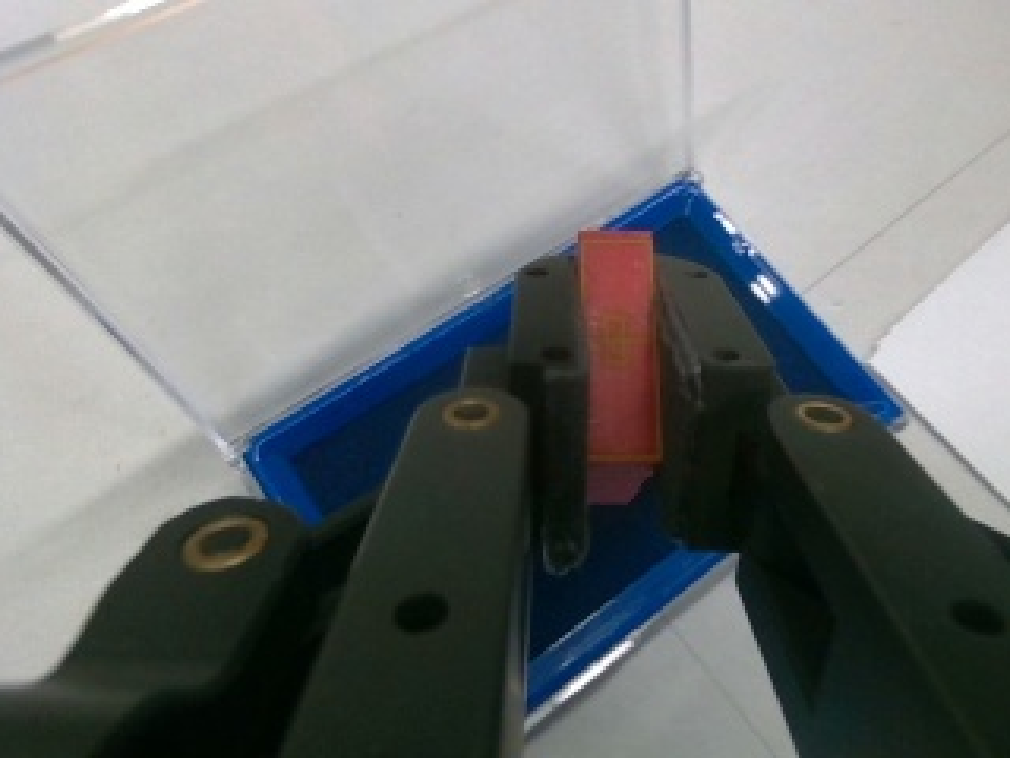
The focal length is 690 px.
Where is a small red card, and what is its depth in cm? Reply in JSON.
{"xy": [620, 339], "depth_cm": 10.7}
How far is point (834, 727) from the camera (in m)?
0.064
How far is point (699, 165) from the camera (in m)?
0.204
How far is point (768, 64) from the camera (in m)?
0.220
